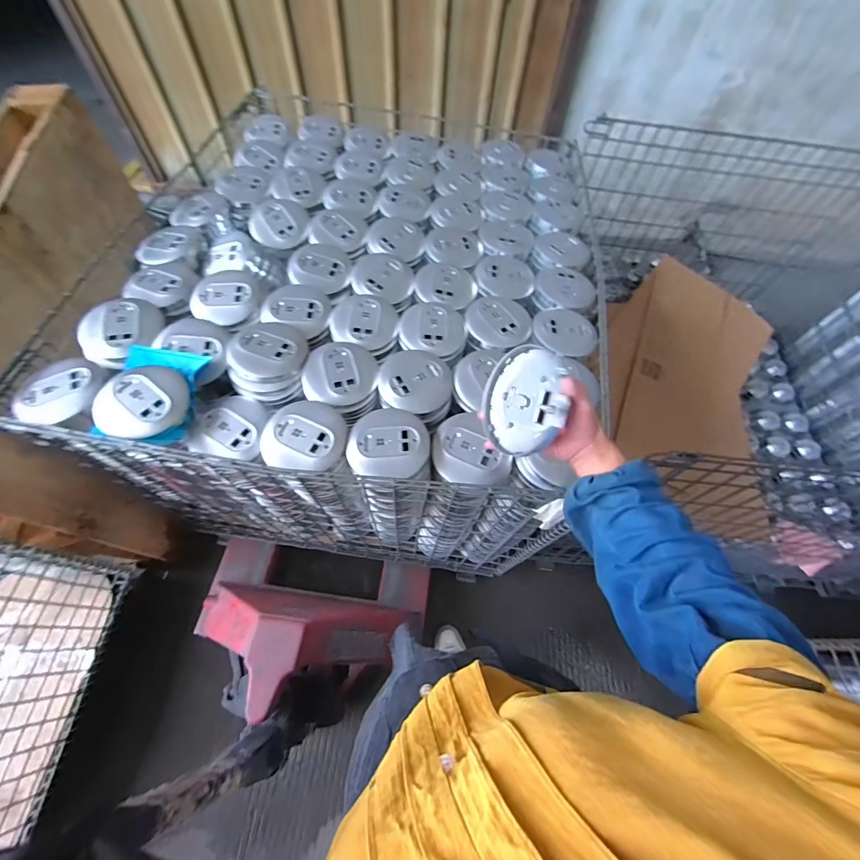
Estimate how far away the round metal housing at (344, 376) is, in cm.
70.3
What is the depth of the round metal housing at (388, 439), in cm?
62.9
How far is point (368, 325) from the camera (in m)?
0.76
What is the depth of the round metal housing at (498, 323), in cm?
79.7
